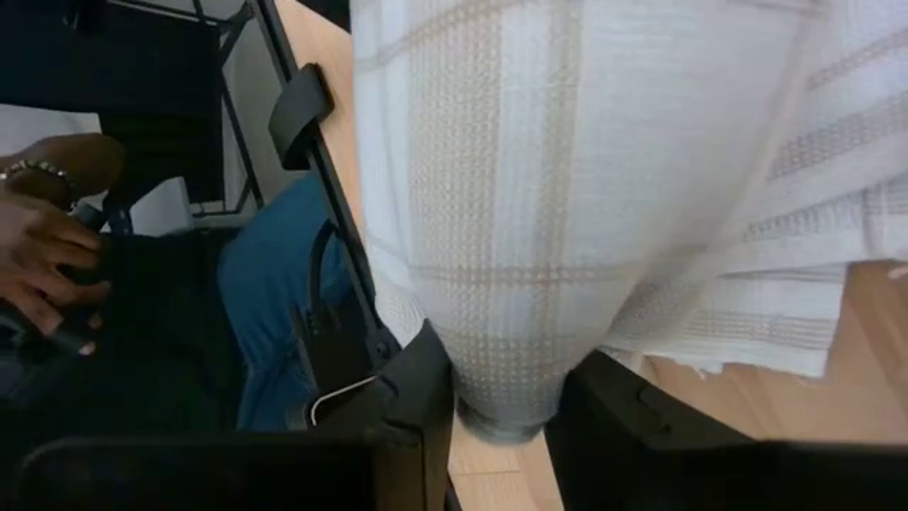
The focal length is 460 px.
required lateral move for the black frame rail seen at column 338, row 207: Left
